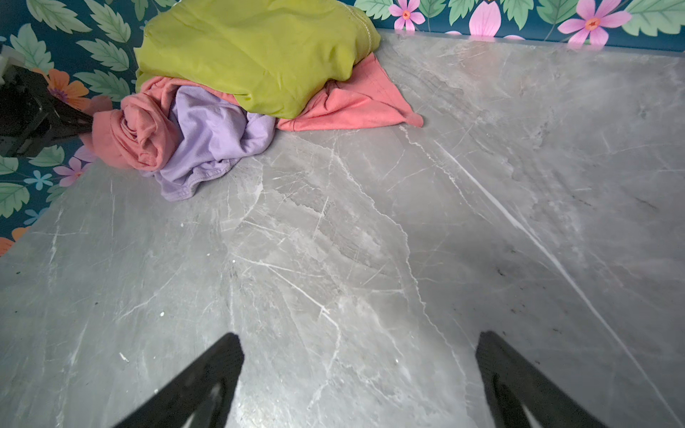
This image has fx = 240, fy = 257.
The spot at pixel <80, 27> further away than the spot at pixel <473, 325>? yes
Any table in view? yes
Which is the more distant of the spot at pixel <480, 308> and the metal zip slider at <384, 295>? metal zip slider not found
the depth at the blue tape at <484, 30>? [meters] not in this picture
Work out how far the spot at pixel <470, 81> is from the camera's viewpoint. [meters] 0.306 m
